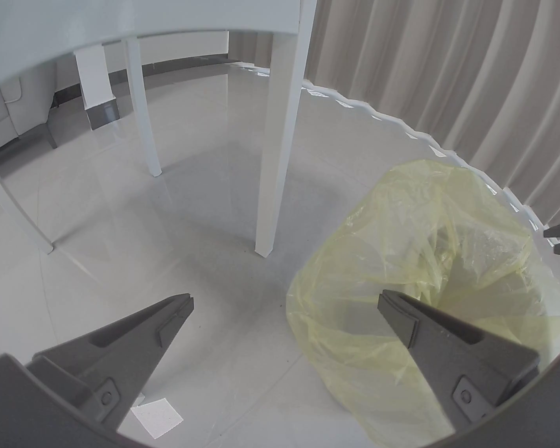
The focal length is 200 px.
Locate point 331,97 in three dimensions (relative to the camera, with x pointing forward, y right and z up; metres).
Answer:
(1.158, 0.342, 0.821)

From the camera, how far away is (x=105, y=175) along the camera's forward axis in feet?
1.531

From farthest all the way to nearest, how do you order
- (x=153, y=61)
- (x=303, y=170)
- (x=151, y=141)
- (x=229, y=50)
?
(x=229, y=50) → (x=153, y=61) → (x=303, y=170) → (x=151, y=141)

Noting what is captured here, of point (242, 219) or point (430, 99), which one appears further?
point (430, 99)

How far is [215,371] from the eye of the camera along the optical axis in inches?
10.52

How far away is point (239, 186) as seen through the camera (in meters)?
0.514

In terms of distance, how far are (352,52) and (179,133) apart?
1.067m

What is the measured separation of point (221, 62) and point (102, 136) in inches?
57.16

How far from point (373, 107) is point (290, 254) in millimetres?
1105

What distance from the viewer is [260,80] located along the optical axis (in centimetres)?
122.6

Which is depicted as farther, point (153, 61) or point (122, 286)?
point (153, 61)

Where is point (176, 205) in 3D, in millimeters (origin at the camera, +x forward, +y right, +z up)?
(447, -243, 39)

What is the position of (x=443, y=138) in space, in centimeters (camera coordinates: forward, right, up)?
(85.2, 88.2, 43.0)

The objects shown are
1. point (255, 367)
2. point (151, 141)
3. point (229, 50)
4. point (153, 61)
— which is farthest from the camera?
point (229, 50)

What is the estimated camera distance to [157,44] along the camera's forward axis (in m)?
0.982

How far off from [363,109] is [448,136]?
20.58 inches

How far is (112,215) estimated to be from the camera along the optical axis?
39.7cm

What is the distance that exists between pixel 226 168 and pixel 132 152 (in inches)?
13.24

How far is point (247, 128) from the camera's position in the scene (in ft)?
2.359

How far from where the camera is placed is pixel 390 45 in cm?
74.9

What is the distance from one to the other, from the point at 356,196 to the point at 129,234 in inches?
22.50

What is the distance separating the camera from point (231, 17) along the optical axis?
0.073 metres

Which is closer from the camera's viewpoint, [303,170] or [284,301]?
[284,301]
